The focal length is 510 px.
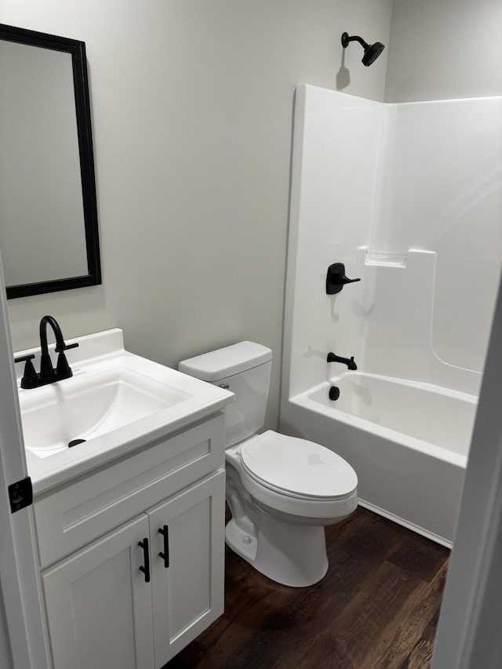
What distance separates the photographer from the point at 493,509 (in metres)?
0.48

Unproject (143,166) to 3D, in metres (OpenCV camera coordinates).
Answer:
(-0.37, -0.58, 1.78)

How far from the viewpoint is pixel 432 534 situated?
2289 mm

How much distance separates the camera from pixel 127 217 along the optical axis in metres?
1.78

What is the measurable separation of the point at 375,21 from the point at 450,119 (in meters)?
0.63

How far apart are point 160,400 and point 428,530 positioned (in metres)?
1.46

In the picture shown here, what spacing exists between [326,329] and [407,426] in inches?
28.2

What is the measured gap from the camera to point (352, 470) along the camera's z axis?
198 centimetres

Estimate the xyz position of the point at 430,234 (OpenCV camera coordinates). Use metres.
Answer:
(0.96, -0.54, 2.75)

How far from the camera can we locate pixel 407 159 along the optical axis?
274cm

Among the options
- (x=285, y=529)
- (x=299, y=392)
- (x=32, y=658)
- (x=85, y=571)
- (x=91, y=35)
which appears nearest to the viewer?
(x=32, y=658)

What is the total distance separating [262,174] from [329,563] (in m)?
1.67

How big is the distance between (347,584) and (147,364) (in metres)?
1.18

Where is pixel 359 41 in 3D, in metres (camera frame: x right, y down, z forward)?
(0.50, -1.36, 2.39)

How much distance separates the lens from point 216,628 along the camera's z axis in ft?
5.95

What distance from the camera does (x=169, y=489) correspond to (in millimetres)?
1417

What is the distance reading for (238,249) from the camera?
2.22 m

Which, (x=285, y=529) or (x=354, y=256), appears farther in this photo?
(x=354, y=256)

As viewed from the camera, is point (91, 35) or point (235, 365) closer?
point (91, 35)

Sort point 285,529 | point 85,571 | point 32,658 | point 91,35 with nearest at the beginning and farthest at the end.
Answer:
point 32,658 → point 85,571 → point 91,35 → point 285,529

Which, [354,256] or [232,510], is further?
[354,256]

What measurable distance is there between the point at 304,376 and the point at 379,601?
43.4 inches

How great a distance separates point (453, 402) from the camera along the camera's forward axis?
107 inches
